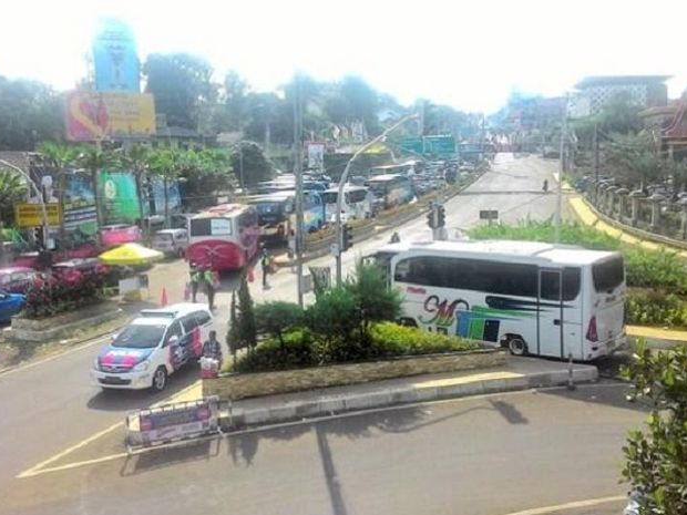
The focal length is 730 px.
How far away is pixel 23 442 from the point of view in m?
13.5

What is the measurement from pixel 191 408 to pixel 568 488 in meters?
6.48

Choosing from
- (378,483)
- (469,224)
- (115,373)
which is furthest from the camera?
(469,224)

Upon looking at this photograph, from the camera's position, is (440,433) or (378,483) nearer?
(378,483)

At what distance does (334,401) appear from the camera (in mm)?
14102

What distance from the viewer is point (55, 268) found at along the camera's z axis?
27938 mm

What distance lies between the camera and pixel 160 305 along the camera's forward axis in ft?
87.7

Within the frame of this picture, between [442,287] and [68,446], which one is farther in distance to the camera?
[442,287]

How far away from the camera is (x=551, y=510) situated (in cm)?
968

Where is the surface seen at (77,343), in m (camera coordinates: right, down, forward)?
(-7.82, 2.54, 21.50)

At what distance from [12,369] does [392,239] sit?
19.1 meters

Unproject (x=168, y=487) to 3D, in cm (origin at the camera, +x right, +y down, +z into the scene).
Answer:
(-264, 348, 1108)

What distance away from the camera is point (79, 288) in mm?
23844

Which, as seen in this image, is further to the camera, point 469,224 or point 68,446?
point 469,224

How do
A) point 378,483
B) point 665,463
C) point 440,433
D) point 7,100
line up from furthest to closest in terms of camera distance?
1. point 7,100
2. point 440,433
3. point 378,483
4. point 665,463

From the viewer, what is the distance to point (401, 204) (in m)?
58.3

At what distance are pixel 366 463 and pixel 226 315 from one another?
13662 millimetres

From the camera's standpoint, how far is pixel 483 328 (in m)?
17.9

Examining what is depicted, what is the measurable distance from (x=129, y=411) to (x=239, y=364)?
2.50m

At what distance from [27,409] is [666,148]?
5639cm

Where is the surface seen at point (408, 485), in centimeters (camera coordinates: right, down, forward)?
(95, 334, 1072)

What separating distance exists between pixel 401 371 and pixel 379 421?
235 cm

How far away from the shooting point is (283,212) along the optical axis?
1554 inches
